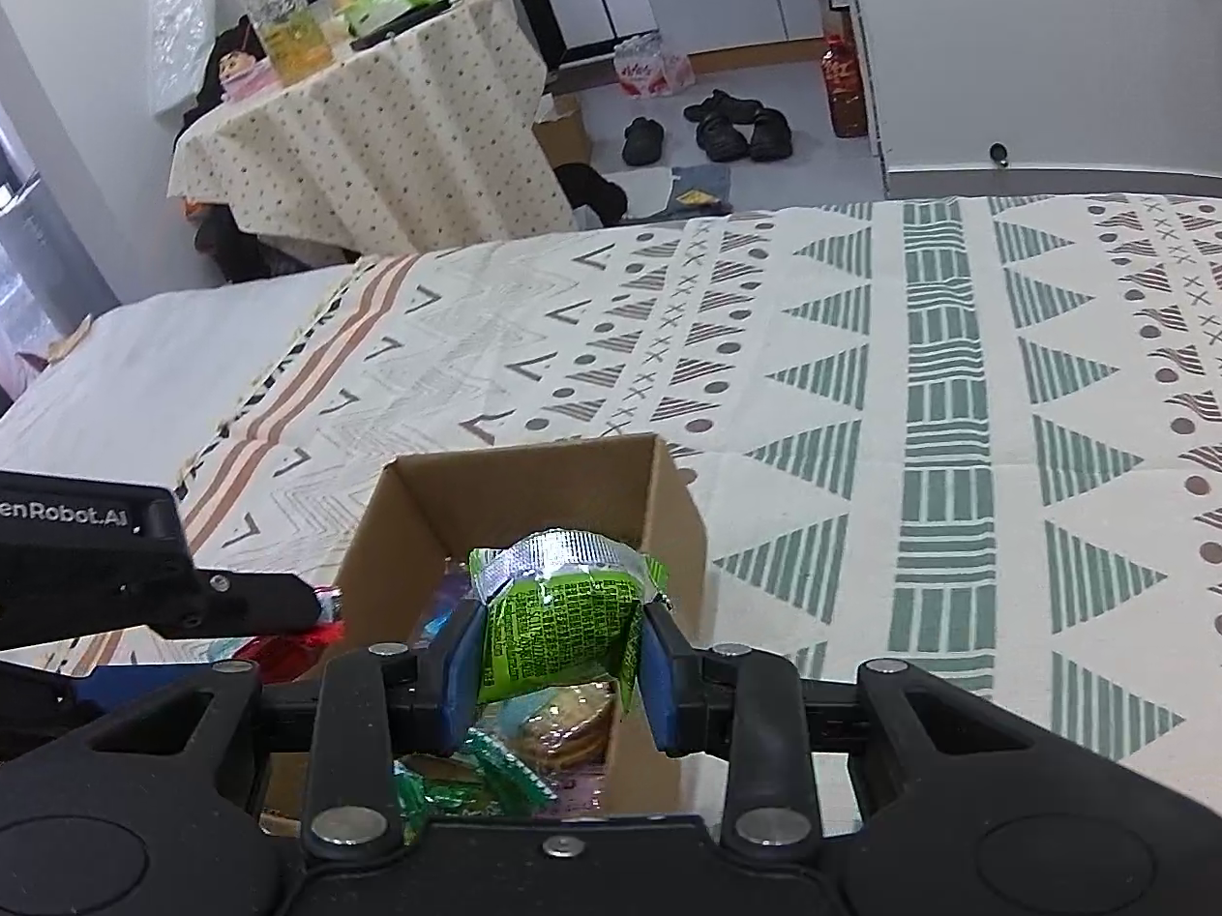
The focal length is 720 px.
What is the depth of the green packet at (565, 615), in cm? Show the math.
True size ≈ 2.8 cm
Endpoints: (561, 684), (570, 531)
Size in pixels = sqrt((570 - 561)^2 + (684 - 531)^2) = 153 px
Depth = focal length * true size / size in pixels = 720 * 2.8 / 153 = 13.2 cm
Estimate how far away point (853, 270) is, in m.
0.547
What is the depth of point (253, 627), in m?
0.186
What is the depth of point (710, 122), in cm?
185.1
